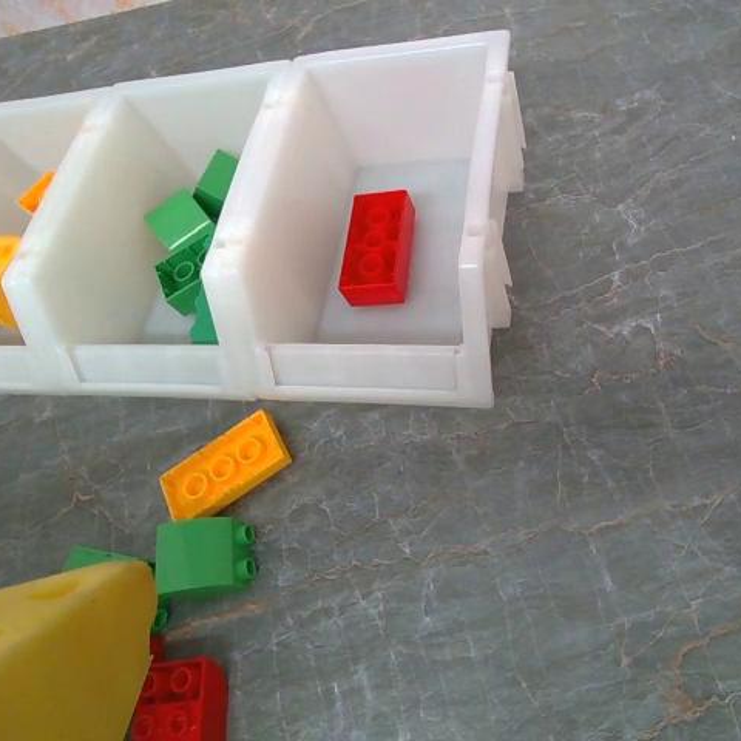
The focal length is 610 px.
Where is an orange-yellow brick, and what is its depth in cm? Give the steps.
Position in the image: (238, 462)
Edge pixels: (168, 508), (279, 434)
Span in the image = √((279 − 168)² + (508 − 434)²) = 133 px
True span ≈ 6.6 cm
Depth = focal length × true span ÷ span in the image = 610 × 6.6 ÷ 133 = 30.3 cm
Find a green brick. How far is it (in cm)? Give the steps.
Position in the image: (207, 562)
Edge pixels: (156, 558), (252, 558)
Span in the image = 252 − 156 = 96 px
True span ≈ 4.1 cm
Depth = focal length × true span ÷ span in the image = 610 × 4.1 ÷ 96 = 26.1 cm
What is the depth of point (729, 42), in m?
0.366
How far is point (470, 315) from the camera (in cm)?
25.4
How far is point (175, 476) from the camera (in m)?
0.310
